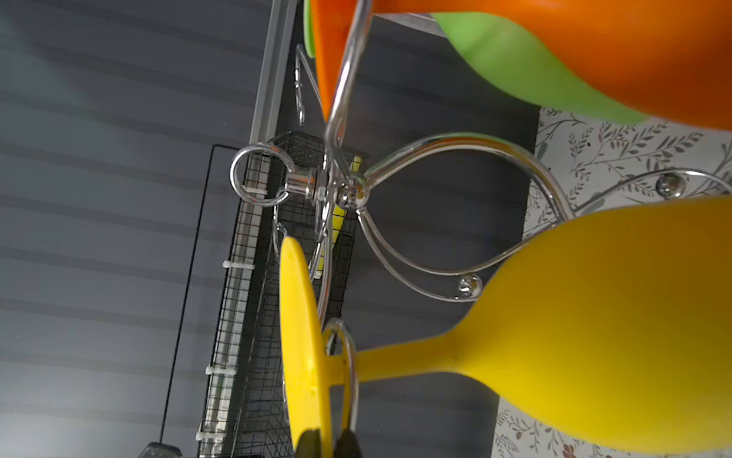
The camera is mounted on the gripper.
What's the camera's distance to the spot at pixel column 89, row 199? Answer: 45.5 cm
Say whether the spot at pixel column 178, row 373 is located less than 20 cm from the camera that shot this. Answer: no
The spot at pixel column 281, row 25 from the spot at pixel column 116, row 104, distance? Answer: 22.6 cm
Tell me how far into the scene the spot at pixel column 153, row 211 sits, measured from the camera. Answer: 47.6 cm
